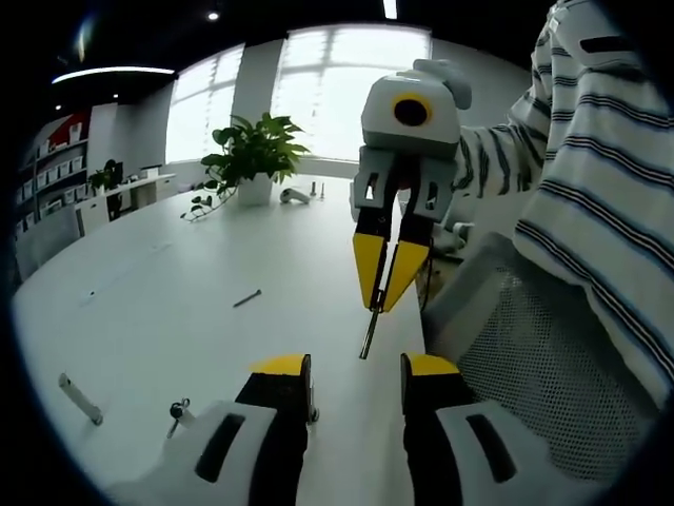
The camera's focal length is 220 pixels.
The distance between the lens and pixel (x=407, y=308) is 13.0in.
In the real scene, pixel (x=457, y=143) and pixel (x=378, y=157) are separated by 2.5in, point to point.
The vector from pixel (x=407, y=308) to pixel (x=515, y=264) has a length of 6.9in.
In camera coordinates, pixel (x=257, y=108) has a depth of 82.8in.
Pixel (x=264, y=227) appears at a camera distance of 23.0in.
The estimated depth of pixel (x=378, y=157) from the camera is 6.5in.
